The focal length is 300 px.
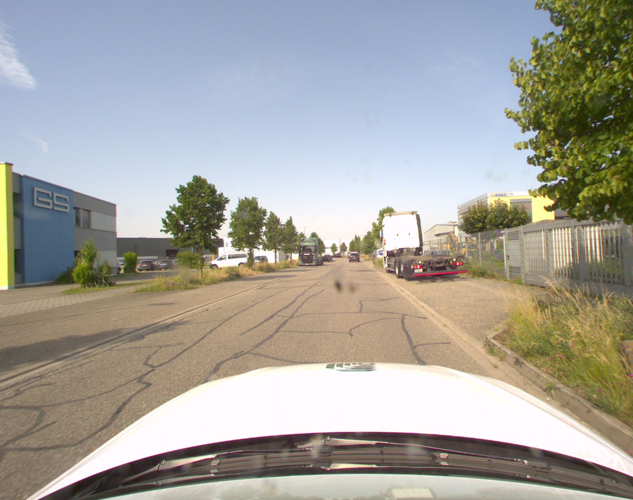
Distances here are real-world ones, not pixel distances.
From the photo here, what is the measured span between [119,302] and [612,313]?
12.8 m

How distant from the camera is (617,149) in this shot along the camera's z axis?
2.45m

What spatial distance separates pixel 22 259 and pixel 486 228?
28.3 meters

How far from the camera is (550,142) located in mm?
3295

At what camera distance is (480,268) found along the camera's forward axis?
12911 mm

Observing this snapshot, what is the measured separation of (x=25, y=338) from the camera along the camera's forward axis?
6537mm

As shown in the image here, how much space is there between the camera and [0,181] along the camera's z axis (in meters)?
18.9

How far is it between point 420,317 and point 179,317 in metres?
6.12

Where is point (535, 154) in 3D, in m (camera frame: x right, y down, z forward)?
(2.17, -0.93, 2.76)

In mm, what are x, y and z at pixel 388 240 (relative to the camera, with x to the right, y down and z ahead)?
(4768, -628, 19332)

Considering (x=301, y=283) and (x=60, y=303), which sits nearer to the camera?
(x=60, y=303)

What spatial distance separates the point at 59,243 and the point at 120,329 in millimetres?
21463

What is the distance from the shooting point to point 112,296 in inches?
495

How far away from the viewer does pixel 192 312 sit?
896cm

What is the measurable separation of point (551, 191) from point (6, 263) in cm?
2528

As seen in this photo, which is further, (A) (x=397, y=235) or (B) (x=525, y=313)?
(A) (x=397, y=235)

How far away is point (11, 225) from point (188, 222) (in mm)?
11000

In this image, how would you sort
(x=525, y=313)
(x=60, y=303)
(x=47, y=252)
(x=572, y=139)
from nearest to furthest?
(x=572, y=139)
(x=525, y=313)
(x=60, y=303)
(x=47, y=252)

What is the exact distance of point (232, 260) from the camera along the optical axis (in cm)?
3628

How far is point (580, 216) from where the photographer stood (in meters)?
3.22

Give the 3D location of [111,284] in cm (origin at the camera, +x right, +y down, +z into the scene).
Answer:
(-1000, 170, 1607)

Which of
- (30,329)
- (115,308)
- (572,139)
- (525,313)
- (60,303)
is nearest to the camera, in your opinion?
(572,139)

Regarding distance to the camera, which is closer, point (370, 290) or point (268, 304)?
point (268, 304)
